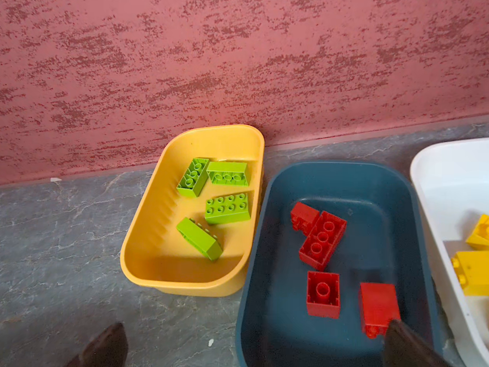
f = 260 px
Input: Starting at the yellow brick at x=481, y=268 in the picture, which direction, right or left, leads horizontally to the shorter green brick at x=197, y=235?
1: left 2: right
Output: 1
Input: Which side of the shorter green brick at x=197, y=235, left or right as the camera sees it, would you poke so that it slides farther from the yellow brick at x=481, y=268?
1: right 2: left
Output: 1
